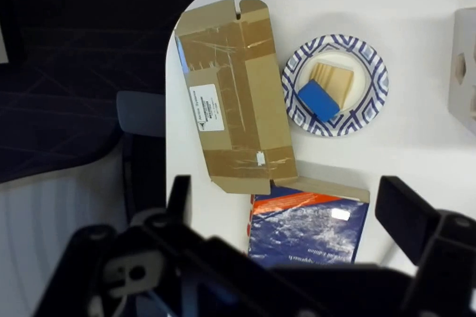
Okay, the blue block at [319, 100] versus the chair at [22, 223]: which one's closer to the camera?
the blue block
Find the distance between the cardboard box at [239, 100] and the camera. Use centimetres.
52.0 centimetres
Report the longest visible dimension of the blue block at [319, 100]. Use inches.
2.5 inches
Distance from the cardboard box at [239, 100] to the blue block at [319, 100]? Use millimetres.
120 millimetres
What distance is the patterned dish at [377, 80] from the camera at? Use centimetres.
49.0 centimetres
